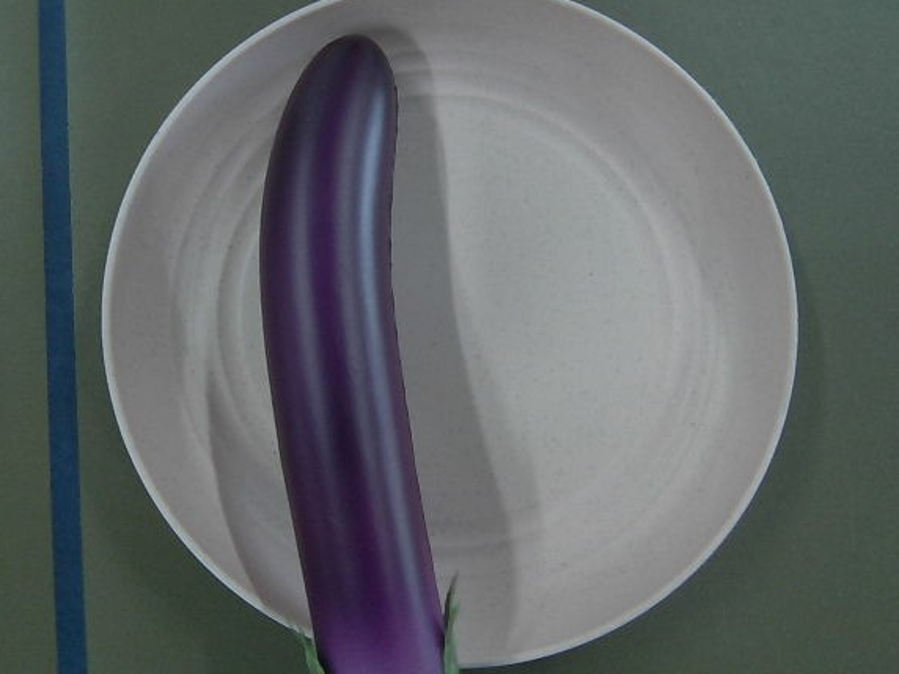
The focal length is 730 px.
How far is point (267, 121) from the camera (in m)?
0.263
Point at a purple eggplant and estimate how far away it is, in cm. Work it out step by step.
Pixel: (338, 398)
Opposite edges: (270, 366), (398, 354)
Size in the image = √((398 − 270)² + (366 − 354)²) = 129 px
True size ≈ 4.0 cm
Distance = focal length × true size ÷ size in the image = 730 × 4.0 ÷ 129 = 22.6 cm
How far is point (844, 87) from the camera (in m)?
0.287
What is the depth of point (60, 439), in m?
0.259
